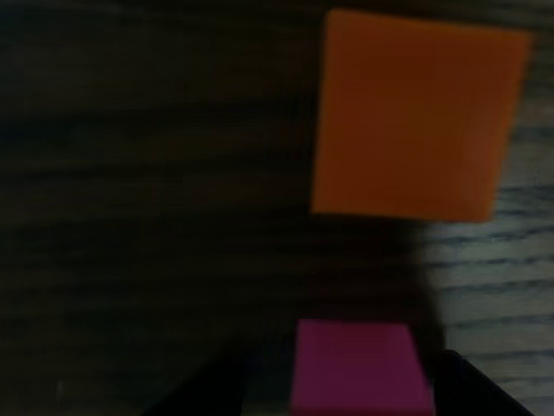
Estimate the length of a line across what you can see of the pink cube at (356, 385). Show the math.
True size ≈ 2.6 cm
Endpoints: (291, 383), (431, 389)
Apparent size = √((431 − 291)² + (389 − 383)²) = 140 px
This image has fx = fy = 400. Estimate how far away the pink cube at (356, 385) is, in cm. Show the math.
Depth = focal length × true size / apparent size = 400 × 2.6 / 140 = 7.4 cm
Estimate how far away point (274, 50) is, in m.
0.07
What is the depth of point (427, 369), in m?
0.10
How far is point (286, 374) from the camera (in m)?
0.10
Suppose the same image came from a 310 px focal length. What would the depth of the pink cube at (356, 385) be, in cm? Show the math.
Depth = focal length × true size / apparent size = 310 × 2.6 / 140 = 5.8 cm
